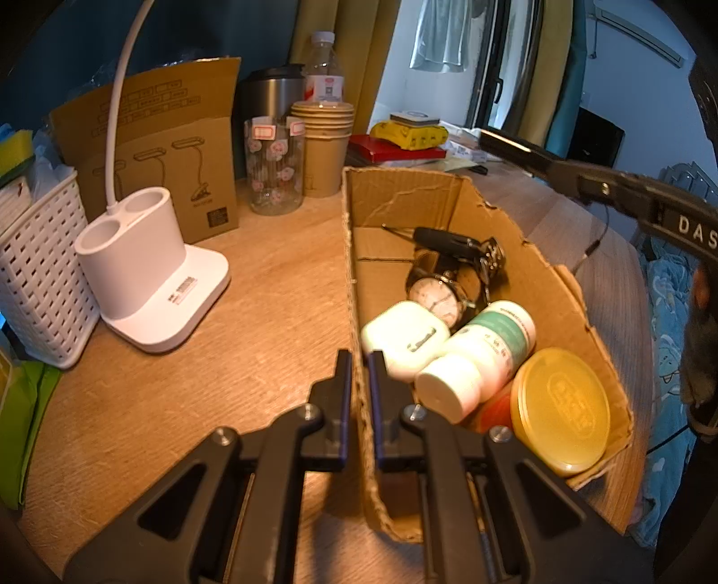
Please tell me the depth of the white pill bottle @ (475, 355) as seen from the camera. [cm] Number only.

12.5

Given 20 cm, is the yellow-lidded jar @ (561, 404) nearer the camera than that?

yes

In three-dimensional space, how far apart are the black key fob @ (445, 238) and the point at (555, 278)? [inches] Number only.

3.7

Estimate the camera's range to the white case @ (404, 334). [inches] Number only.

6.1

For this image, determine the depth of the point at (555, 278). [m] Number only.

0.134

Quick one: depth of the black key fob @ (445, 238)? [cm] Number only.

20.6

